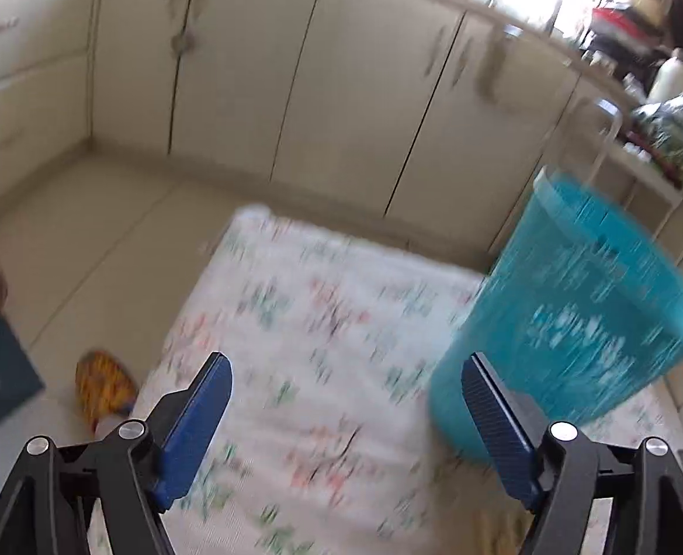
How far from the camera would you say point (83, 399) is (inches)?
18.0 in
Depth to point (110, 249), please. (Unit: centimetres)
78.2 cm
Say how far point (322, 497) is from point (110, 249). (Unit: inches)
34.1 in
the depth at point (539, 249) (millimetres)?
143 mm
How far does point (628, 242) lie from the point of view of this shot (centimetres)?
18.2 cm
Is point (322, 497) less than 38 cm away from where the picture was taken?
yes
